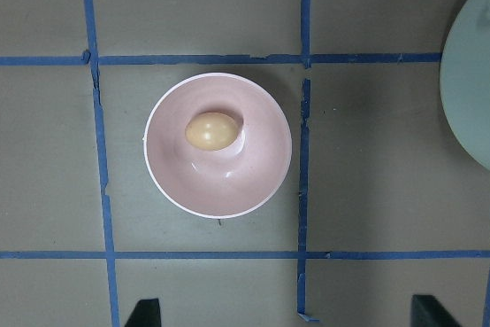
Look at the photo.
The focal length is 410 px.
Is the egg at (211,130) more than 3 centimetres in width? Yes
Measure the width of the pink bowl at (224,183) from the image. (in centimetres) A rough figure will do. 15
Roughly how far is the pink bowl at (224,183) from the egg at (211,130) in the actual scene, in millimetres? 68
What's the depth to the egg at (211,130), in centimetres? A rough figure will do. 44
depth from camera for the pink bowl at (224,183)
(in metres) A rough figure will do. 0.47
